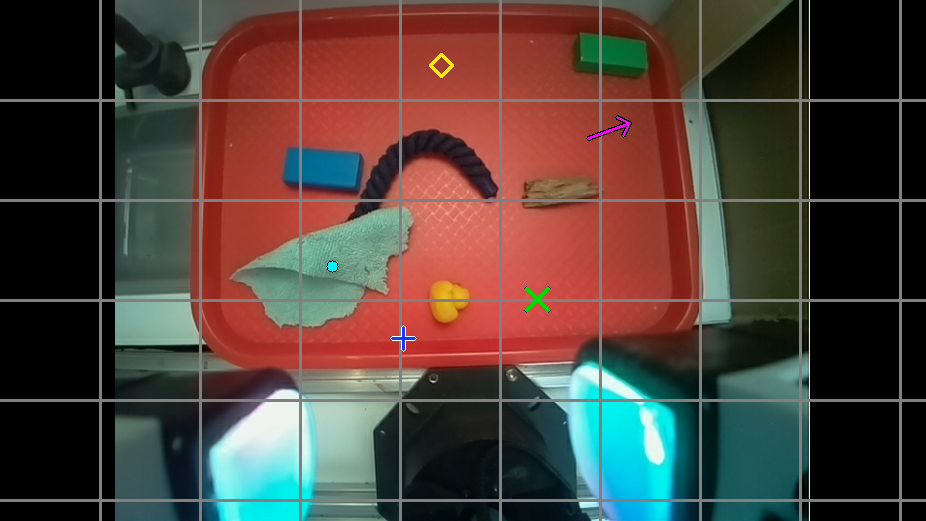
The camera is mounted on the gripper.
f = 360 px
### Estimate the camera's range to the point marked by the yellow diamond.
It's 12.6 inches away.

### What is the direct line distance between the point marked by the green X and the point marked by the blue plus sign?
4.6 inches or so.

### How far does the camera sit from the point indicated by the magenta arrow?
Approximately 12.5 inches.

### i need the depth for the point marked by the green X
11.9 inches.

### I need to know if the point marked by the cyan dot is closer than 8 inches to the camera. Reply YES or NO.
NO

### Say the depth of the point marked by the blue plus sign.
The depth is 11.8 inches.

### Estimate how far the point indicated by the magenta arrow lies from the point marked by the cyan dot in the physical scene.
It's about 11.5 inches.

